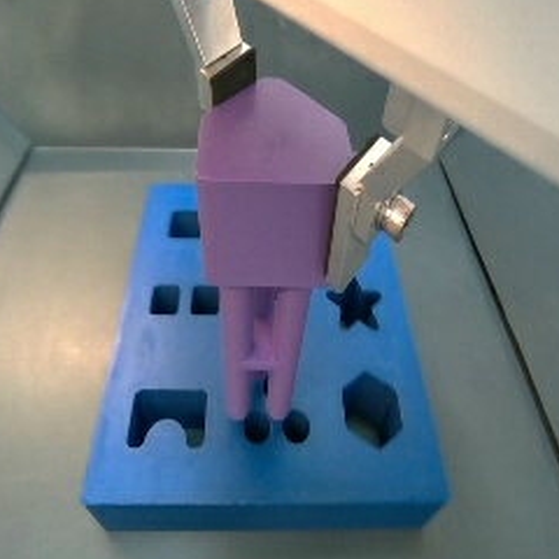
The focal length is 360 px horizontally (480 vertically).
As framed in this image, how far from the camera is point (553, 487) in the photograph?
0.934 feet

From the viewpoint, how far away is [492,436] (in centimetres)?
30.2

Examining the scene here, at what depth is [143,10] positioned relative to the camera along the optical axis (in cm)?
38.4

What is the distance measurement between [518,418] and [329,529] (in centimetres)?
18.1

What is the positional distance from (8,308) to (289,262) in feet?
1.084

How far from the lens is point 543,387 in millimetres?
315

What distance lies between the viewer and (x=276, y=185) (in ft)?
0.364

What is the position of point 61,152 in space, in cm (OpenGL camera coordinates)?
(-28.0, 12.3, -45.5)

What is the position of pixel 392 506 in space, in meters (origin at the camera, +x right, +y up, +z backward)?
(0.071, -0.107, -0.228)

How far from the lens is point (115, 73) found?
16.37 inches

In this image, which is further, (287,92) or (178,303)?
(178,303)

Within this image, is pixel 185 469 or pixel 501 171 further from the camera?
pixel 501 171

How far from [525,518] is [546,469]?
0.040 m

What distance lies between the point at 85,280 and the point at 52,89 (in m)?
0.199

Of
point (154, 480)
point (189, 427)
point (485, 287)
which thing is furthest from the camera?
point (485, 287)

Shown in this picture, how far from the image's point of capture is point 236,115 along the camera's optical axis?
12.9cm

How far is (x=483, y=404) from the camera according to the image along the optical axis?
31.6 centimetres

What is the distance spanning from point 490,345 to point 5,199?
533 millimetres

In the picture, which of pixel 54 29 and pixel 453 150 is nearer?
pixel 54 29

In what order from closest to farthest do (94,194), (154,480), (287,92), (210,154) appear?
1. (210,154)
2. (287,92)
3. (154,480)
4. (94,194)

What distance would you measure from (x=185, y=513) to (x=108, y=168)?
0.342 metres

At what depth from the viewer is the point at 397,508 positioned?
230 millimetres

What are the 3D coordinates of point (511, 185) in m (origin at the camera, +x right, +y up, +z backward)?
(0.239, 0.073, -0.383)
